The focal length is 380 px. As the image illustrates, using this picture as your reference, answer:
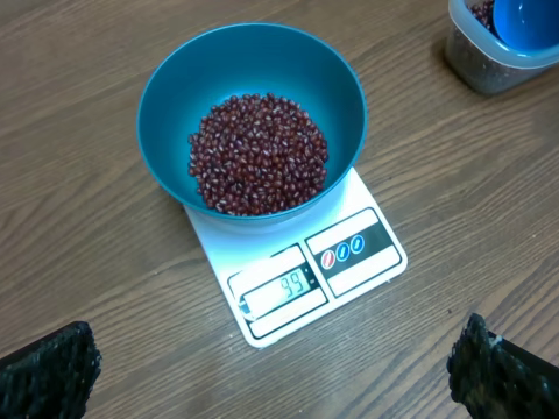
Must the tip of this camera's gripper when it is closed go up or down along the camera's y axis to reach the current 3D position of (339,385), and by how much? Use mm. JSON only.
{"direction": "down", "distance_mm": 109}

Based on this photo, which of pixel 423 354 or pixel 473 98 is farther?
pixel 473 98

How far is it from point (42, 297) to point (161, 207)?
0.13 meters

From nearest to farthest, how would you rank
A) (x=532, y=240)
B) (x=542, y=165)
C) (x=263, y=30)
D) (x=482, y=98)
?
(x=263, y=30)
(x=532, y=240)
(x=542, y=165)
(x=482, y=98)

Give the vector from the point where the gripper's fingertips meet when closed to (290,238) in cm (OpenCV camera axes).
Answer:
(1.0, -0.9, 23.2)

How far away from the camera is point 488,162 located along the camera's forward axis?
373 millimetres

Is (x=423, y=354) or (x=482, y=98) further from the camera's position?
(x=482, y=98)

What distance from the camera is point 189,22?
447 mm

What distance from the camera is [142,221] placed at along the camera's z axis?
0.36 m

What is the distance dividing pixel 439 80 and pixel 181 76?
0.28 meters

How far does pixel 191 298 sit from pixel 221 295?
27 millimetres

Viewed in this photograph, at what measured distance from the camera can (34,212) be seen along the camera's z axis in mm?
364

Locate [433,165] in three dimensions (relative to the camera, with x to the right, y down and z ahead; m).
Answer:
(0.153, -0.043, 0.374)

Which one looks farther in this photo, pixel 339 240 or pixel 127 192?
pixel 127 192

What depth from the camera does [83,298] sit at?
0.33 meters

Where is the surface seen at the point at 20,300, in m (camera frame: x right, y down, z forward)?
(-0.230, 0.081, 0.334)

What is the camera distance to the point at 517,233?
347mm

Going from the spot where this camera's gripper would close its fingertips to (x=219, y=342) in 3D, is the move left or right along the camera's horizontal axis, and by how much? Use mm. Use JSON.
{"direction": "left", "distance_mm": 50}

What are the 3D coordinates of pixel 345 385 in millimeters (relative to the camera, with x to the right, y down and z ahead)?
(53, 143, 305)

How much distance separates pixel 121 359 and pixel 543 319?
14.16 inches

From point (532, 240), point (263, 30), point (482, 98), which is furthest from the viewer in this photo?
point (482, 98)

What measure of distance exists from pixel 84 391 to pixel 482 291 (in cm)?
32.9

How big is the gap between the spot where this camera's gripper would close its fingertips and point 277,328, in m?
0.22

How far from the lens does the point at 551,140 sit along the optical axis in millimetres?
381

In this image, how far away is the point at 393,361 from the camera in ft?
1.02

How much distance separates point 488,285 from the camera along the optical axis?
33.1 centimetres

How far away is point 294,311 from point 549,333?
218mm
